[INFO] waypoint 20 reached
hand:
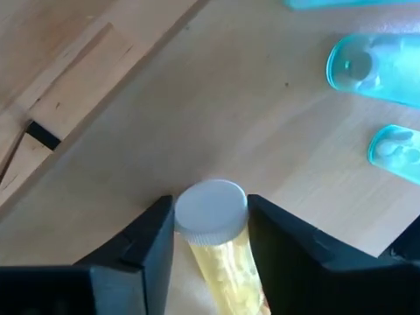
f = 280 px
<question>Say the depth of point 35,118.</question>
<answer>20.7 centimeters</answer>
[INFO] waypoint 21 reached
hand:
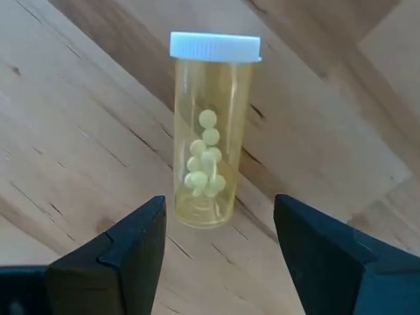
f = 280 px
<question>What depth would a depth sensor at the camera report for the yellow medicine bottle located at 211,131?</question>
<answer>10.3 centimeters</answer>
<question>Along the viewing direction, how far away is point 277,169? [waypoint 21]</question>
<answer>11.2 centimeters</answer>
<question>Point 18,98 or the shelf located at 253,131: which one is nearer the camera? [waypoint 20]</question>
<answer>The shelf located at 253,131</answer>
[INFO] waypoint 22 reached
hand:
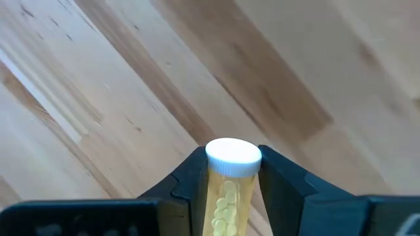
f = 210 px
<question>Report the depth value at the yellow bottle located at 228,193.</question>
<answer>9.3 centimeters</answer>
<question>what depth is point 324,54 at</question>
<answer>14.0 centimeters</answer>
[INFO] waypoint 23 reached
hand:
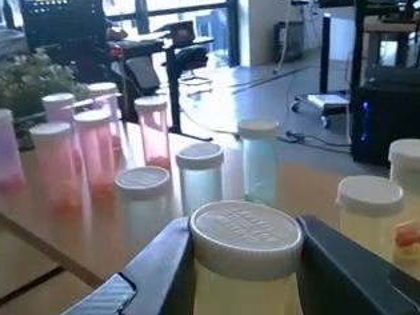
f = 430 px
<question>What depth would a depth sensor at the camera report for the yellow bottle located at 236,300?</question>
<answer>9.3 centimeters</answer>
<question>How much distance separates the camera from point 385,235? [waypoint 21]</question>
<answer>11.7 centimeters</answer>
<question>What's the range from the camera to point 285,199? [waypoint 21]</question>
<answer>10.3 centimeters</answer>
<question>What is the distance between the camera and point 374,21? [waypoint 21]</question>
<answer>9.2 centimeters</answer>
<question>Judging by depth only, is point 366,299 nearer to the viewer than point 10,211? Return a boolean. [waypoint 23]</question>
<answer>True</answer>
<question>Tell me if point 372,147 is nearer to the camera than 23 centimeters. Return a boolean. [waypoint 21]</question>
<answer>True</answer>
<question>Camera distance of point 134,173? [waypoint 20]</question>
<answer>9.8 centimeters</answer>
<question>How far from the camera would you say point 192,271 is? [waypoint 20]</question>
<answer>12.5 centimeters</answer>
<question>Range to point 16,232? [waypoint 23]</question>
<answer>30.2 centimeters</answer>
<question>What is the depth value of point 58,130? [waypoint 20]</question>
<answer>21.8 centimeters</answer>
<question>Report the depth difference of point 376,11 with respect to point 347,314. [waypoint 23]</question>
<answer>304.7 centimeters</answer>
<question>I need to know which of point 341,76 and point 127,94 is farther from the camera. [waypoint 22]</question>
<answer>Point 127,94</answer>
